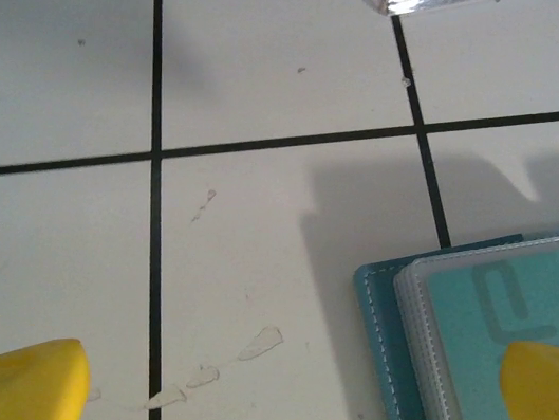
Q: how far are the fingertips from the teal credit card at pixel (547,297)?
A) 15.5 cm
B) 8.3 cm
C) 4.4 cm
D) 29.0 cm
B) 8.3 cm

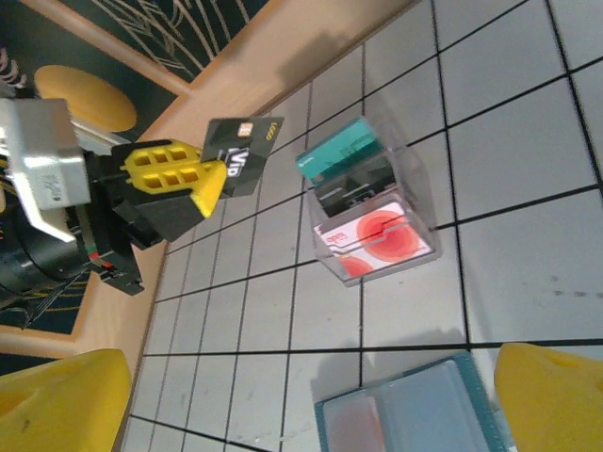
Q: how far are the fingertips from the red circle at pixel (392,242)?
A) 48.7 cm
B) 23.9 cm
B) 23.9 cm

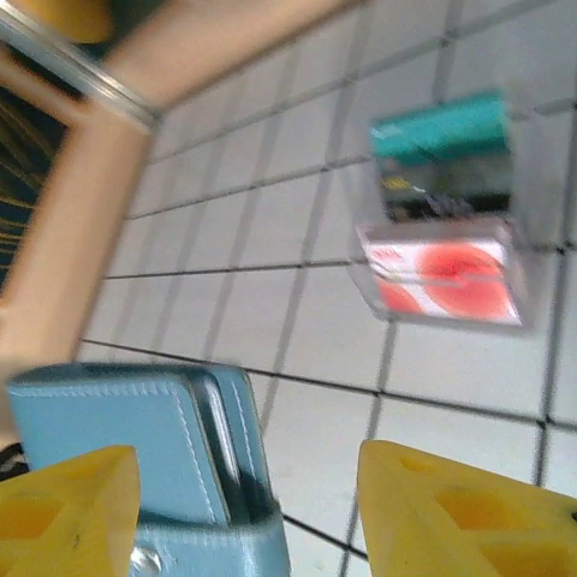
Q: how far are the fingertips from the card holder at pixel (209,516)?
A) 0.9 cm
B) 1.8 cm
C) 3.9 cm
C) 3.9 cm

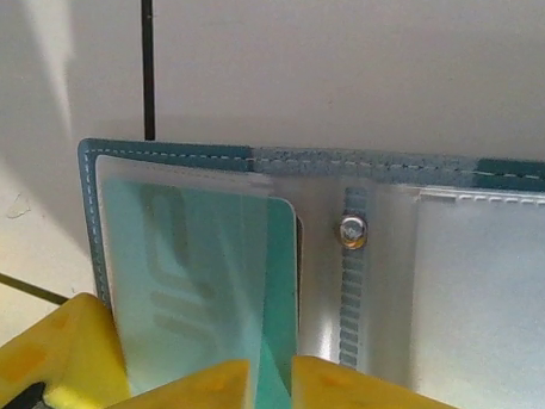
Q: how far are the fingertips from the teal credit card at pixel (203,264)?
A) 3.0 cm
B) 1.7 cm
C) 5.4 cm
A) 3.0 cm

